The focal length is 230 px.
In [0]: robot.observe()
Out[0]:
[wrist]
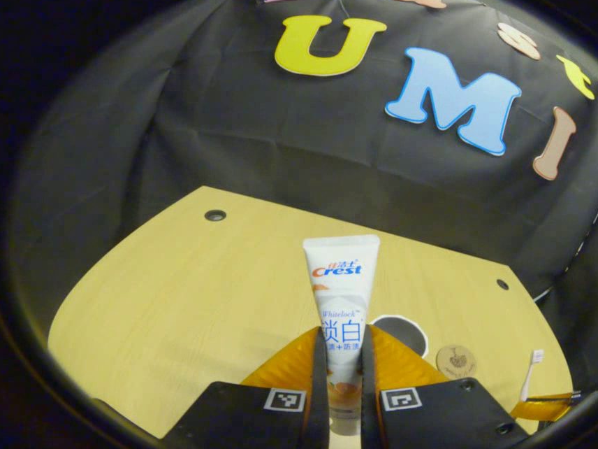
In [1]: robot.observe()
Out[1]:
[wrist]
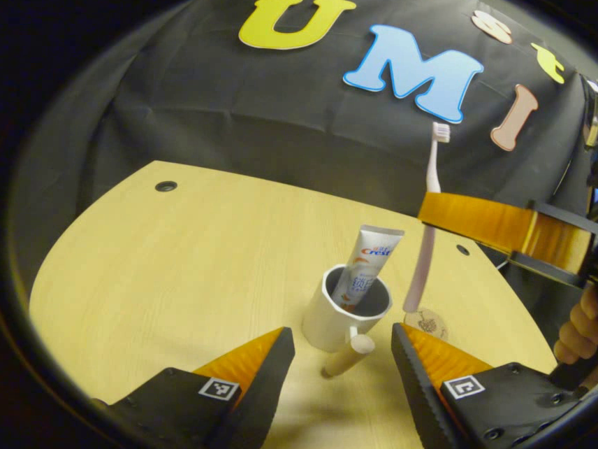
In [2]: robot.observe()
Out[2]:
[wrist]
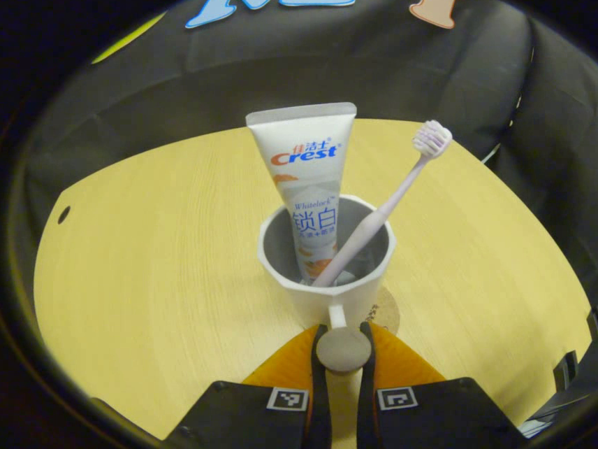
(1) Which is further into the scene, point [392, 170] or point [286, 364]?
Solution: point [392, 170]
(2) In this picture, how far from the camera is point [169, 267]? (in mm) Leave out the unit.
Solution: 236
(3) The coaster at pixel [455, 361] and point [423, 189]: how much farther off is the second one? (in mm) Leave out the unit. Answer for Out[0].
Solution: 320
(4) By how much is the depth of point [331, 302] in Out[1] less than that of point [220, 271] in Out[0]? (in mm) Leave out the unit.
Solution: 190
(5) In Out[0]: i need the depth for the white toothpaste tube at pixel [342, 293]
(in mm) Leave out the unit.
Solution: 101
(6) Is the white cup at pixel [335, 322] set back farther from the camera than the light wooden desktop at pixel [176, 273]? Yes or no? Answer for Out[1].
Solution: No.
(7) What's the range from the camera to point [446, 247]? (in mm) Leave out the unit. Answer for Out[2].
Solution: 253
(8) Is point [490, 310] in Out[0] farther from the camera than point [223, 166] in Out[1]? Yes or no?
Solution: No.
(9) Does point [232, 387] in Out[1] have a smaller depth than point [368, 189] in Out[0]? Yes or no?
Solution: Yes.
